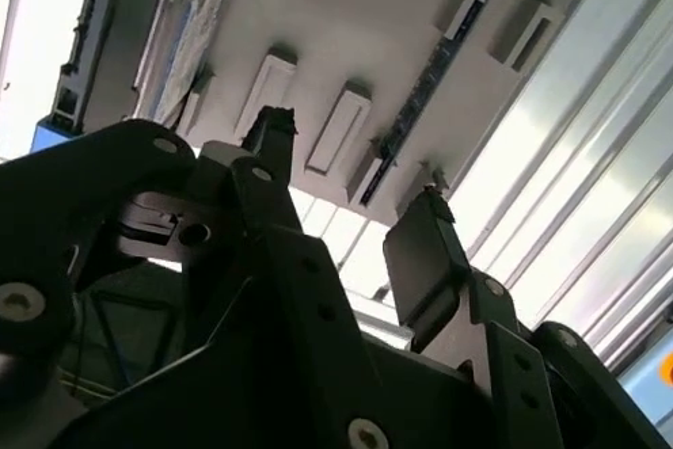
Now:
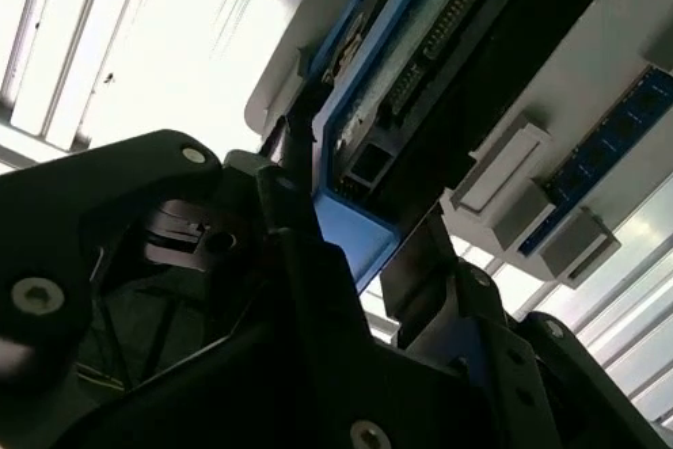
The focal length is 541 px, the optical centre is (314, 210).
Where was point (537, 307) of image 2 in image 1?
hidden
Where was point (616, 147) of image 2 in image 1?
[420, 102]
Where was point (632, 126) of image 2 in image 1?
[430, 84]
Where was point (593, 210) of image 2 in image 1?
[431, 164]
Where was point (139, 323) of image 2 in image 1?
[141, 339]
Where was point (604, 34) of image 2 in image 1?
[398, 9]
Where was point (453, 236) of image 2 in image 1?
[319, 199]
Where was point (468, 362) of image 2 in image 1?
on the gripper
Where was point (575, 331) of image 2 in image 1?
hidden
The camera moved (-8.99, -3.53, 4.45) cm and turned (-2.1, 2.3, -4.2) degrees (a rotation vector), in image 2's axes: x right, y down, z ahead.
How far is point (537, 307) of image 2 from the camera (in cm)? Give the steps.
In image 1: hidden, so can't triangulate
Depth by eye ≈ 33.7 cm
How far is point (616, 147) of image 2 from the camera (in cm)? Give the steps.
In image 1: (420, 102)
Lens distortion: small
Corrected for the turn = (420, 102) rotated by (2.1, -2.3, 4.2) degrees = (407, 89)
Disparity in x = 407 − 616 = -209 px
Pixels from centre = 407 − 314 = 93 px
Depth = (focal length × move right − pixels from centre × move ahead) ÷ disparity = (541 × (-8.99) − 93 × 4.45) ÷ (-209) = (-4863.59 − 413.85) ÷ (-209) = -5277.44 ÷ (-209) = 25.3 cm
